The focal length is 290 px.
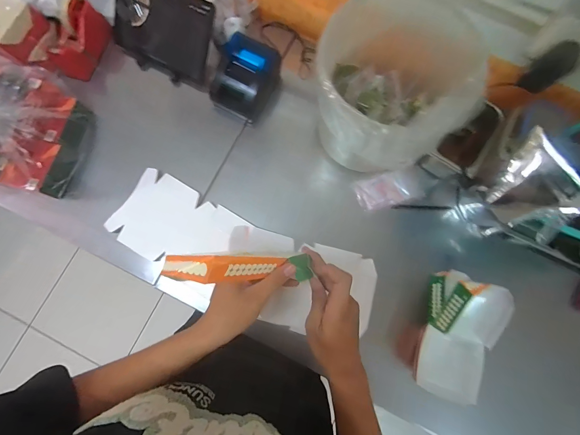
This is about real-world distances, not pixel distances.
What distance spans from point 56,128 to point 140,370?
22.62 inches

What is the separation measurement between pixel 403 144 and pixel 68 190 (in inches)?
28.11

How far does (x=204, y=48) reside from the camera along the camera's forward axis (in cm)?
65.2

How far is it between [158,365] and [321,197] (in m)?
0.695

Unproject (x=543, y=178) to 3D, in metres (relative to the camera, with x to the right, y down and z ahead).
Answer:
(0.435, -0.066, 0.496)

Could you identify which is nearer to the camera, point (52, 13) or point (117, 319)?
point (52, 13)

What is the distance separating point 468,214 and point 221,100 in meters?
0.614

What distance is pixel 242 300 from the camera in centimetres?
35.0

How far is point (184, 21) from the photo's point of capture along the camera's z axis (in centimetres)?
63.7

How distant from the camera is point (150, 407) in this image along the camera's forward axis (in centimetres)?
26.6

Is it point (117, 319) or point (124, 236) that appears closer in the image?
point (124, 236)

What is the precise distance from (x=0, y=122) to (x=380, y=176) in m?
0.759

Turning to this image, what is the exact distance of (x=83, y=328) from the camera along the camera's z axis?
148.1cm

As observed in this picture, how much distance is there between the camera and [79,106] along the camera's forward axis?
2.206 feet

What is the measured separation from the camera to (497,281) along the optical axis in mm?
881

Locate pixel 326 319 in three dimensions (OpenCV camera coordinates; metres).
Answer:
(0.045, 0.125, 0.356)

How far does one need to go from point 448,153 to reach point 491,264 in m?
0.433

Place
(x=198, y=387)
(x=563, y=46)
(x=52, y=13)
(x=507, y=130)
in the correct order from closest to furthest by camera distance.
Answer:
(x=198, y=387) → (x=563, y=46) → (x=507, y=130) → (x=52, y=13)

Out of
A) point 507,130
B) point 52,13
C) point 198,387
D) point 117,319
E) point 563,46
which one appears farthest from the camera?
point 117,319

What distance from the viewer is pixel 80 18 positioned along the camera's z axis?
649 mm

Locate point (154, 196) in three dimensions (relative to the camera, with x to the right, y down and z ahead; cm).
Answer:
(-30.2, -4.6, 64.4)

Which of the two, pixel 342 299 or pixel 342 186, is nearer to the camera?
pixel 342 299

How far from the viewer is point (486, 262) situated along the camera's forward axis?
910 mm
